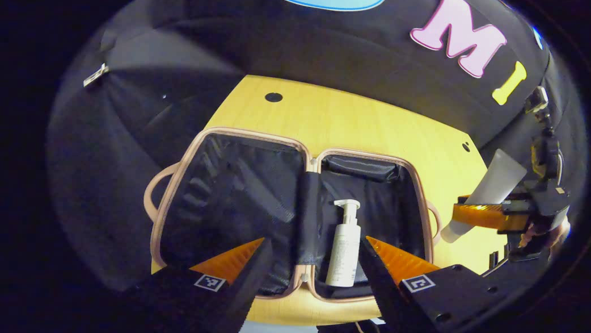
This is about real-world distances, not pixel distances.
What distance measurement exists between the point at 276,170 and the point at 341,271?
9.11 inches

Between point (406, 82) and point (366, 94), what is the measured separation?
0.504 ft

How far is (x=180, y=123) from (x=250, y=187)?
1.567 feet

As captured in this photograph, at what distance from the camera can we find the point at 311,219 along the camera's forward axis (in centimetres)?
28.0

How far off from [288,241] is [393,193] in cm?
25.8

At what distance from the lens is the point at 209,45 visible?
1.367ft

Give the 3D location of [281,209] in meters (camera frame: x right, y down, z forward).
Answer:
(-0.026, 0.082, 0.305)

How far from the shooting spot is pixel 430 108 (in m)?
0.55

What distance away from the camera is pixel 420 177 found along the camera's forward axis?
0.43m

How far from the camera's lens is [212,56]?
46.0 cm

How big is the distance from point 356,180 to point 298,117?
26.1 centimetres

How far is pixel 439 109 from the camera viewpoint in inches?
21.05

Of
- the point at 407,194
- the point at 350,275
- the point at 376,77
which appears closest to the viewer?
the point at 350,275

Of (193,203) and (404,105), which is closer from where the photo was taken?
(193,203)

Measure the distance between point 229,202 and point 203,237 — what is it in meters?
0.09

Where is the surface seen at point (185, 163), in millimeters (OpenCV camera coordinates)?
(-205, -3, 295)

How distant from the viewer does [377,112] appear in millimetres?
559

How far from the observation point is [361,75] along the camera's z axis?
19.19 inches

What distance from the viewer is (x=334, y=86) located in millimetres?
558

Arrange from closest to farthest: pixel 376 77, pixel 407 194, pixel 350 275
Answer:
pixel 350 275 → pixel 407 194 → pixel 376 77

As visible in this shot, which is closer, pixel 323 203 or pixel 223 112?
pixel 323 203

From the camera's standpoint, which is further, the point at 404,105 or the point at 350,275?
the point at 404,105

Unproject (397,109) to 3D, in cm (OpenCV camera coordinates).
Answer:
(38.1, -24.5, 59.1)
